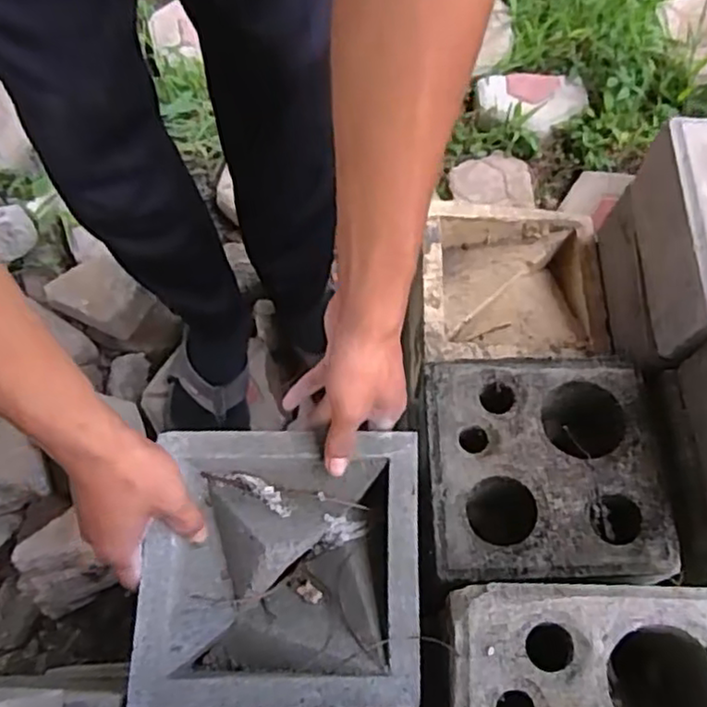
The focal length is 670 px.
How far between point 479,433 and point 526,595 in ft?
0.547

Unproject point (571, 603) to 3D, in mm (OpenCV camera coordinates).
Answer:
(148, 169, 428)

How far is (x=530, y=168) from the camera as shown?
47.92 inches

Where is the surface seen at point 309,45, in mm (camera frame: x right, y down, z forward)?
(-31, -230, 535)

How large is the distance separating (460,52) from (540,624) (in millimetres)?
349

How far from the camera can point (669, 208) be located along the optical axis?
584 mm

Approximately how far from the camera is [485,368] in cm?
59.9

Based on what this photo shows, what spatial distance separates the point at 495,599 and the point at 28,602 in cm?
73.2

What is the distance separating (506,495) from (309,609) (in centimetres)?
23.5

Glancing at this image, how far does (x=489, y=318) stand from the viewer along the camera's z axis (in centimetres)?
71.3

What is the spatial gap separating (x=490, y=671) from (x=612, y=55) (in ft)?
3.715

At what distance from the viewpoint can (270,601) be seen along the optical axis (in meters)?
0.517

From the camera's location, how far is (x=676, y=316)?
22.42 inches

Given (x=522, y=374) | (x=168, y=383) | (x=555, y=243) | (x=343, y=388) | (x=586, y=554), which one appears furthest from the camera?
(x=168, y=383)

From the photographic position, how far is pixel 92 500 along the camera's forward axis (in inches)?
17.46

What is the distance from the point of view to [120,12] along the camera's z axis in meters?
0.561

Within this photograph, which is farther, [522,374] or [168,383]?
[168,383]

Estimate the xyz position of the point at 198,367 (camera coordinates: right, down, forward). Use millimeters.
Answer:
(-206, 22, 929)

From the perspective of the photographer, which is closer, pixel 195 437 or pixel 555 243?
pixel 195 437

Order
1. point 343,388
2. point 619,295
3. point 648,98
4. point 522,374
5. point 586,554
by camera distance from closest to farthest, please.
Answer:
point 343,388 → point 586,554 → point 522,374 → point 619,295 → point 648,98

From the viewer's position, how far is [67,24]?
518 mm

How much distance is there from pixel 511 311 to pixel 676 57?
81.9cm

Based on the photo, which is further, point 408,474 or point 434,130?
point 408,474
